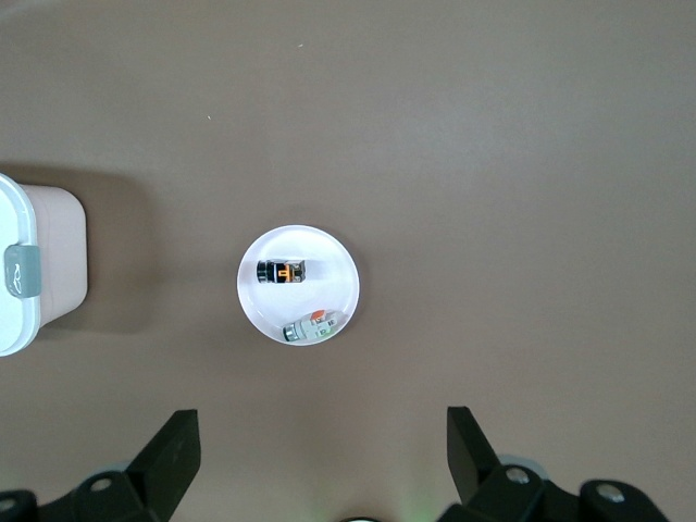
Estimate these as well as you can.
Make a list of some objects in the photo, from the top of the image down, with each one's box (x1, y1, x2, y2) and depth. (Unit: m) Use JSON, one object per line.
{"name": "white plastic container", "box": [0, 174, 87, 357], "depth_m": 0.546}
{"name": "white plate", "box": [237, 225, 360, 346], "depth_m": 0.638}

